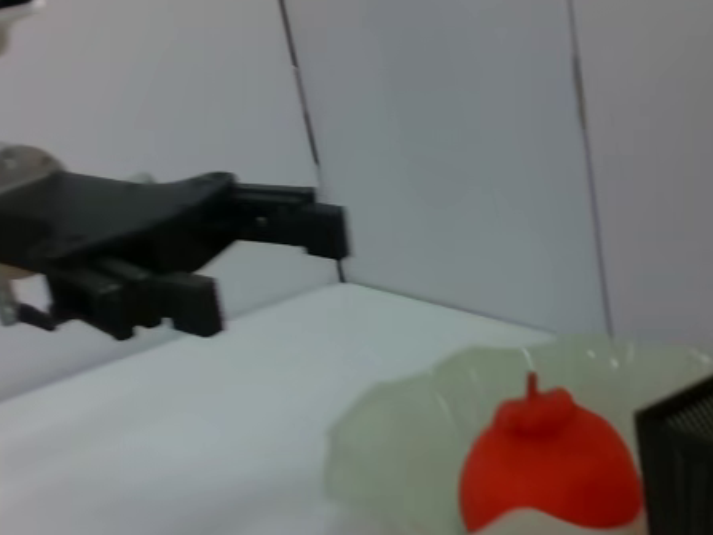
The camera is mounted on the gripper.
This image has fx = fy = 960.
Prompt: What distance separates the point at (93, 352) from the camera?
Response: 0.923 m

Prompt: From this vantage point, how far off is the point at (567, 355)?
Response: 0.577 m

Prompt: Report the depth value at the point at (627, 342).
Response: 0.562 m

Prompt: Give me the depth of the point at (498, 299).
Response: 0.796 m

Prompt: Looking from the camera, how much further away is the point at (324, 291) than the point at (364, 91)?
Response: 0.132 m

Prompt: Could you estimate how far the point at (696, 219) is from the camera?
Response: 0.588 m

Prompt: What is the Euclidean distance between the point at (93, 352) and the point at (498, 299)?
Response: 0.391 m

